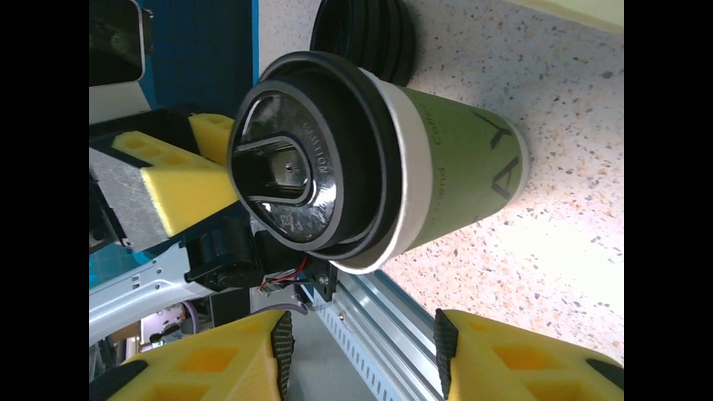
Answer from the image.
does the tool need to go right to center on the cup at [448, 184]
Yep.
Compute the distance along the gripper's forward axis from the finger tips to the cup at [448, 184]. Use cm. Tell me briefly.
Something like 4 centimetres.
